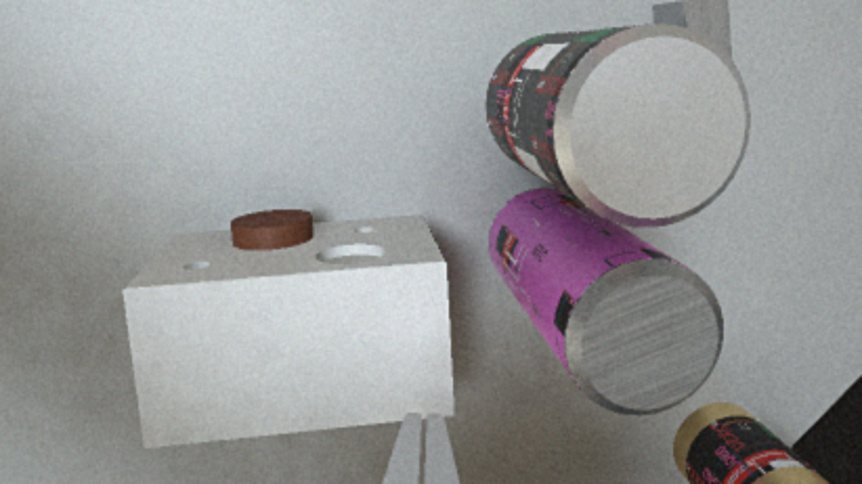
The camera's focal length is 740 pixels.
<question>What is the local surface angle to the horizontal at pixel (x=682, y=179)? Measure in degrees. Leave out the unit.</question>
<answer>0</answer>
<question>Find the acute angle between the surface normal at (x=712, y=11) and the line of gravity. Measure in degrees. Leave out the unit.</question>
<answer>0</answer>
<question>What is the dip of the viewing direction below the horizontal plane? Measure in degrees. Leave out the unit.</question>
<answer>74</answer>
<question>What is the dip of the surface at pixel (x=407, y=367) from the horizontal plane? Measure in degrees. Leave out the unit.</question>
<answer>0</answer>
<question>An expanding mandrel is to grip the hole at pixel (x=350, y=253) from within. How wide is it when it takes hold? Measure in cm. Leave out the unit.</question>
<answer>2.8</answer>
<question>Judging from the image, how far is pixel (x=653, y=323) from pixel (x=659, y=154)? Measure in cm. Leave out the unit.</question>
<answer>5.4</answer>
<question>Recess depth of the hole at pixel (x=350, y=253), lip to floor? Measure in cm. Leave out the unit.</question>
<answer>0.4</answer>
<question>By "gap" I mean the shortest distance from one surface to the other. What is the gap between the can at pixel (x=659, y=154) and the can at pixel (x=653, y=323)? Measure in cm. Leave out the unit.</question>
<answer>0.7</answer>
